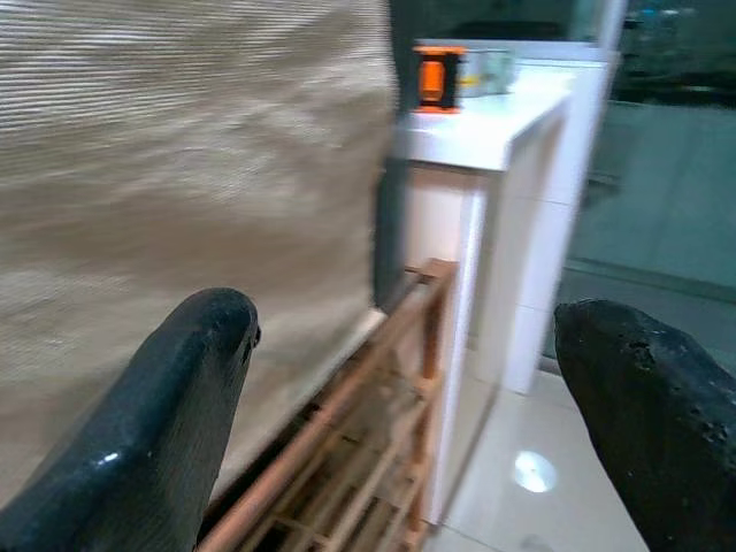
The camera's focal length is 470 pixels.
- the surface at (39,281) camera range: 15.1 cm
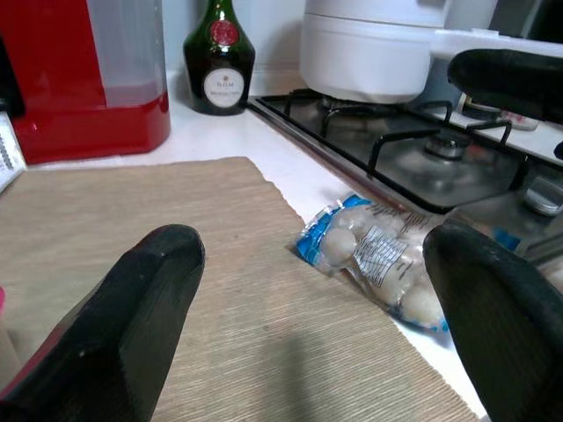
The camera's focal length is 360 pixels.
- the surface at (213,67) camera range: 48.4 cm
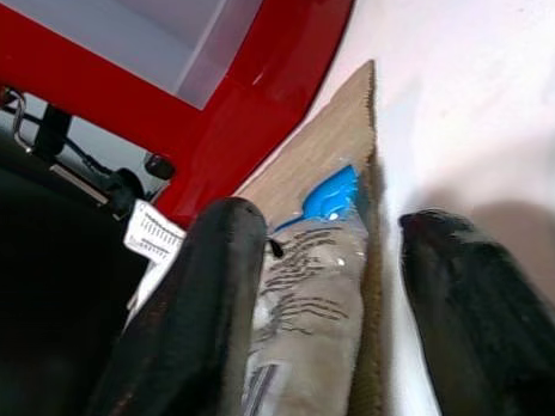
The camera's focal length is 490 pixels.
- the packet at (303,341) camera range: 11.0 cm
